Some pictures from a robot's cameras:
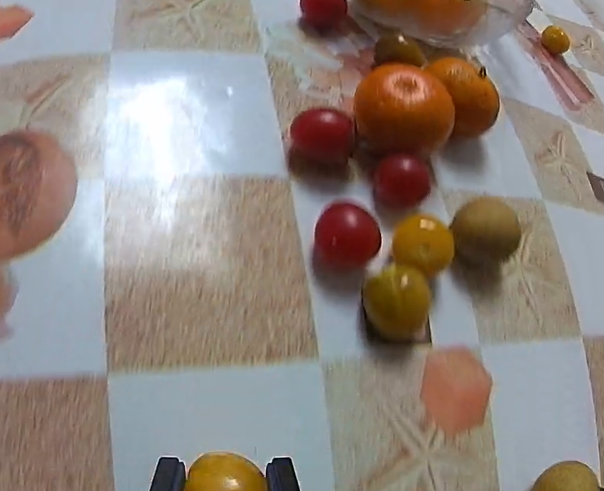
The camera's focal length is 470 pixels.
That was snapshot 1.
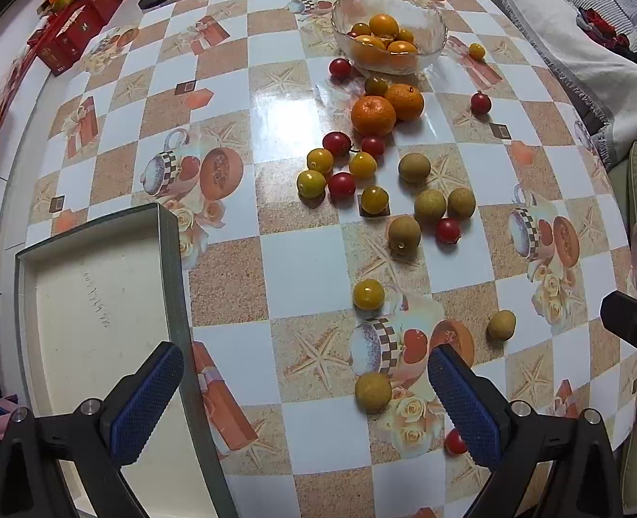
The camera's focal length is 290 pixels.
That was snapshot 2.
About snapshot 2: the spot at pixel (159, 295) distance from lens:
21.7 centimetres
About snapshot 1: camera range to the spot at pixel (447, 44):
22.4 centimetres
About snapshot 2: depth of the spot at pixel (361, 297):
20.4 centimetres
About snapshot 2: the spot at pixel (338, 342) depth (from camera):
21.3 centimetres
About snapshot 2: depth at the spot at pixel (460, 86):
26.1 centimetres
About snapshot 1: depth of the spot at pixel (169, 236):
14.5 centimetres
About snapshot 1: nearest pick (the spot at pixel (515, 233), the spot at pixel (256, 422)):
the spot at pixel (256, 422)
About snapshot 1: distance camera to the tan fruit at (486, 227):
15.8 centimetres
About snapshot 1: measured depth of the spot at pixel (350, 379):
14.1 centimetres
